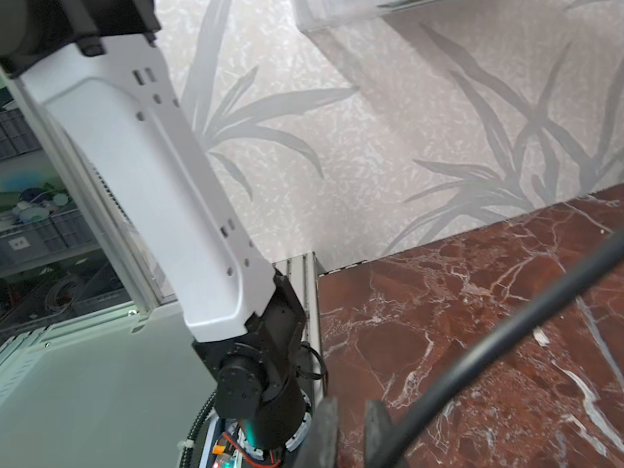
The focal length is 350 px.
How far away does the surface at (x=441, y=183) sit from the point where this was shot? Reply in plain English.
The surface at (x=441, y=183) is at a depth of 60.8 cm.

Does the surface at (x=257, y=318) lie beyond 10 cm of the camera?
Yes

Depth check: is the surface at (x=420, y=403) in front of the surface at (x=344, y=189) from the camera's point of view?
Yes

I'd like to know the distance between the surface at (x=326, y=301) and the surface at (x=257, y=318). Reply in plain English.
Going straight from the surface at (x=326, y=301) to the surface at (x=257, y=318) covers 26.2 cm.

